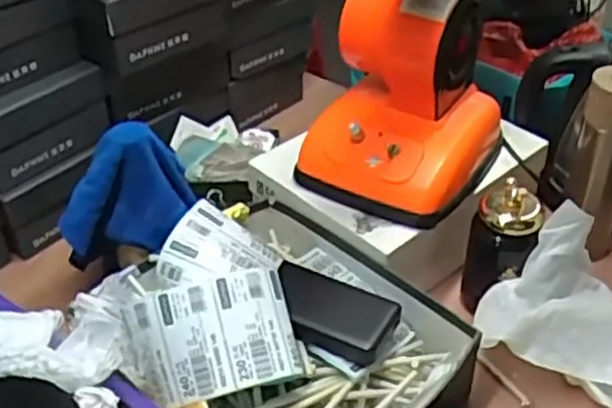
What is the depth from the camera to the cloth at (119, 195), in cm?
78.6
